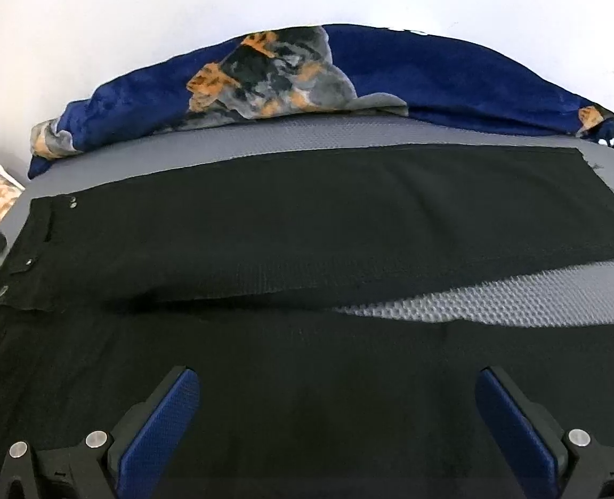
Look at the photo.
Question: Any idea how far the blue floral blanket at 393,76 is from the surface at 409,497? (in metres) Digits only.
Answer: 0.403

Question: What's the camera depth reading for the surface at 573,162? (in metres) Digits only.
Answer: 0.308

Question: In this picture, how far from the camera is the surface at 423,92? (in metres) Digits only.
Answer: 0.348

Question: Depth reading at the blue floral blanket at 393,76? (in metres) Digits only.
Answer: 0.345

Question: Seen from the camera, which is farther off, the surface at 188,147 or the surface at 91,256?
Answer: surface at 188,147

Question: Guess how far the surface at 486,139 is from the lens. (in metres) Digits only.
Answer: 0.349

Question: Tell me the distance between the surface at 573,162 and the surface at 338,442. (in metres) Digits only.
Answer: 0.419

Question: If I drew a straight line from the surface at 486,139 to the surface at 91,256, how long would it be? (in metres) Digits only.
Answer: 0.462

